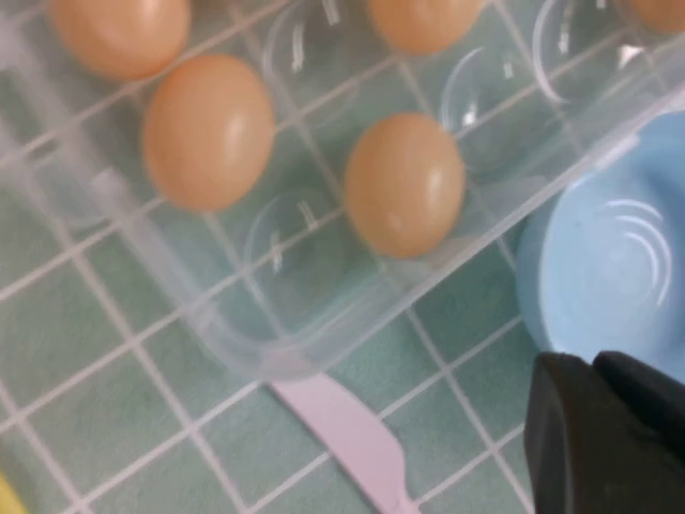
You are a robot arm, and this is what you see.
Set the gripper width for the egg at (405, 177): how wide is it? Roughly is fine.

~4 cm

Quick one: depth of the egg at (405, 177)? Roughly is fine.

~22 cm

